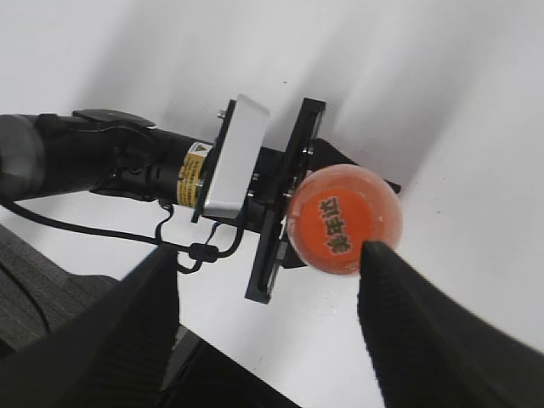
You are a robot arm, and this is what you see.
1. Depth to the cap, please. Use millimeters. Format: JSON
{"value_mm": 161}
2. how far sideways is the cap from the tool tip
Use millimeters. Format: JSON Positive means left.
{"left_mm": -29}
